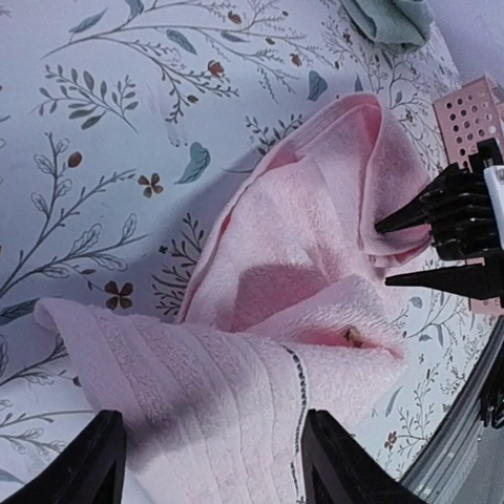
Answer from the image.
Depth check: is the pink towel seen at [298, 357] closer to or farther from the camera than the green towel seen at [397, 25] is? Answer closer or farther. closer
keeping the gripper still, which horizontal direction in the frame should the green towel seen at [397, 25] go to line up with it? left
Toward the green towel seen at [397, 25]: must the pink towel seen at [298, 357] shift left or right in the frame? right
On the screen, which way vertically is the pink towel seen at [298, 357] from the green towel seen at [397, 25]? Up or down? down
